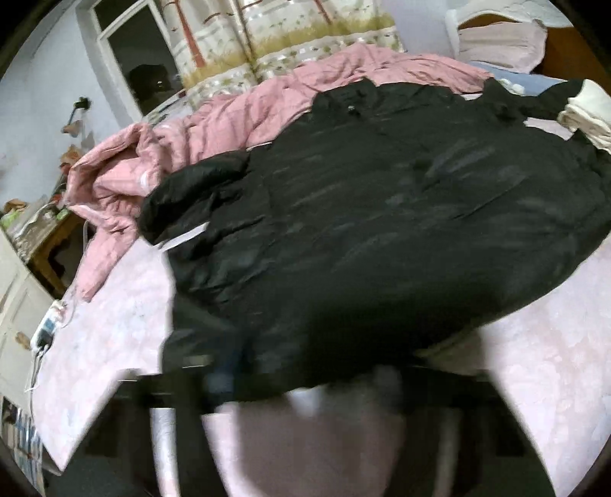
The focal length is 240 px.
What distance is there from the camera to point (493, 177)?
14.6 centimetres

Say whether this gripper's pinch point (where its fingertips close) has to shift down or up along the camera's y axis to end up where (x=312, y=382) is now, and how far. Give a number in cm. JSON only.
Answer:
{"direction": "down", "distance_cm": 2.5}

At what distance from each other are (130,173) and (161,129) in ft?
0.734

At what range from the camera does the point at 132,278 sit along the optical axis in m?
0.296

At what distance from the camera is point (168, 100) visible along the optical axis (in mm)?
1046

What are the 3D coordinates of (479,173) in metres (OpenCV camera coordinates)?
(0.158, -0.073, 0.158)

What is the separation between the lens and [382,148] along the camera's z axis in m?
0.259

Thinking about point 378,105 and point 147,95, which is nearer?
point 378,105

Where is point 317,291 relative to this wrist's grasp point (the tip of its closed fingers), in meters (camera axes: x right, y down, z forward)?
(0.008, -0.014, 0.002)

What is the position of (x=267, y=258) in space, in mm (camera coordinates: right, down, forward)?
(-28, 2, 180)

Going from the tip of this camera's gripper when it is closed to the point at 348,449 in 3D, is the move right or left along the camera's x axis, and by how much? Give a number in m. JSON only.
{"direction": "right", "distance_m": 0.021}

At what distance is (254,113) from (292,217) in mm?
527

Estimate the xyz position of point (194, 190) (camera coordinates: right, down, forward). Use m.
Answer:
(-0.170, -0.100, 0.326)

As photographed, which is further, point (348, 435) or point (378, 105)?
point (378, 105)

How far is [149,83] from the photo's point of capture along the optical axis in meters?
1.001

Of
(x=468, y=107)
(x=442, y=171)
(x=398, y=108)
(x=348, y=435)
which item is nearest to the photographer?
(x=348, y=435)

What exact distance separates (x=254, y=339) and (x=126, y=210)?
0.578 metres

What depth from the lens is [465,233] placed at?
12.2cm

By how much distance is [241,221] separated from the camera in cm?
23.8

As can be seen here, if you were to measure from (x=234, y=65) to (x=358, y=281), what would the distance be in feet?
4.014

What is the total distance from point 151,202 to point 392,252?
1.117 feet

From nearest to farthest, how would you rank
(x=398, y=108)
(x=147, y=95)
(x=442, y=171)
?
(x=442, y=171)
(x=398, y=108)
(x=147, y=95)

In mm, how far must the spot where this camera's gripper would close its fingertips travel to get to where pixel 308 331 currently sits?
16

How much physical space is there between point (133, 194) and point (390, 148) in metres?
0.507

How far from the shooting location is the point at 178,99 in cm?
103.2

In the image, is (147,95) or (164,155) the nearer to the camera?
(164,155)

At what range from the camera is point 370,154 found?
25.4cm
